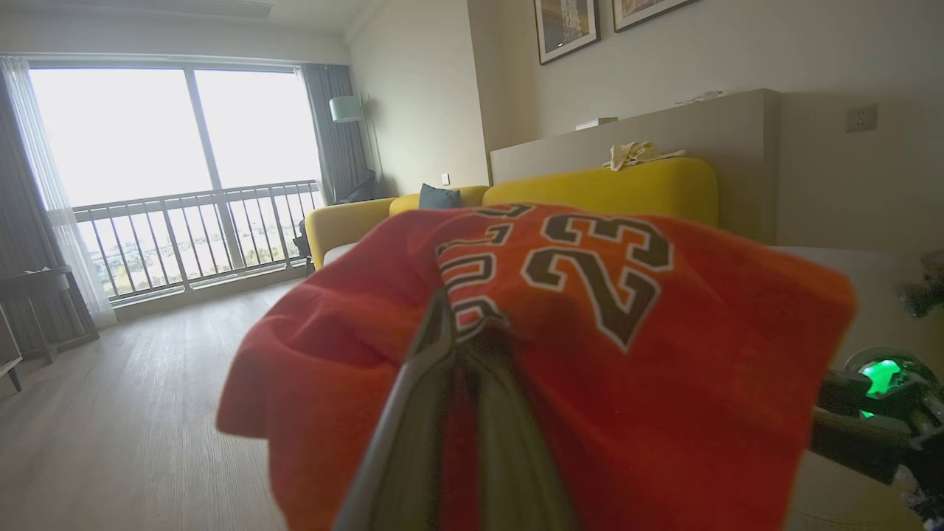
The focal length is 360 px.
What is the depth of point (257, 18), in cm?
270.3
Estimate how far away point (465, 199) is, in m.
1.982
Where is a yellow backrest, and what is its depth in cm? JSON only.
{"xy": [667, 186], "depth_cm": 124.4}
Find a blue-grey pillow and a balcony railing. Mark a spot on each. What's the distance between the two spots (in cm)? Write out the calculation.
Blue-grey pillow: pixel (437, 198), depth ≈ 209.1 cm
Balcony railing: pixel (168, 242), depth ≈ 273.1 cm
Difference across the image ≈ 215.6 cm
Depth difference = 273.1 - 209.1 = 64.0 cm
Total distance = √(difference across the image² + depth difference²) = √(215.6² + 64.0²) = 224.9 cm
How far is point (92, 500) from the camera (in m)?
0.889
